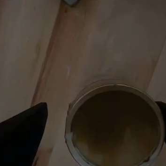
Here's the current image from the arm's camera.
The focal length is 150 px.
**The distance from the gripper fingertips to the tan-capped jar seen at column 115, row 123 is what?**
0.020 m

